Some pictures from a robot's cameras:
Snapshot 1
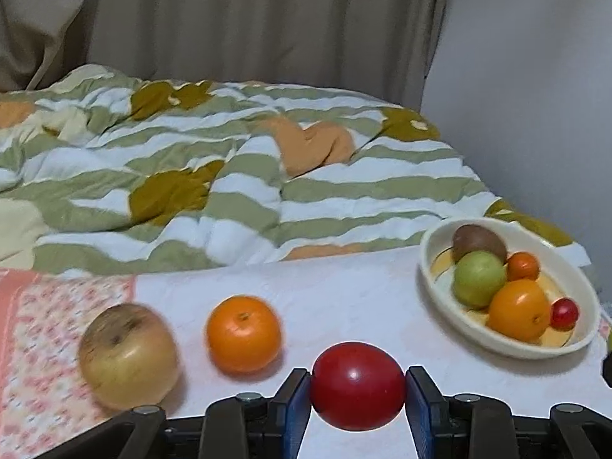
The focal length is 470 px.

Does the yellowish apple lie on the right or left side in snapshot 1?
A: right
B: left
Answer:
B
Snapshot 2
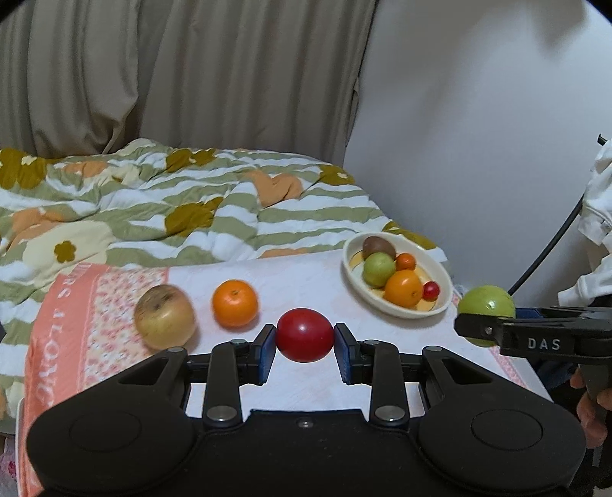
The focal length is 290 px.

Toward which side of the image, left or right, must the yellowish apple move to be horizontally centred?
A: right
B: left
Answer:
A
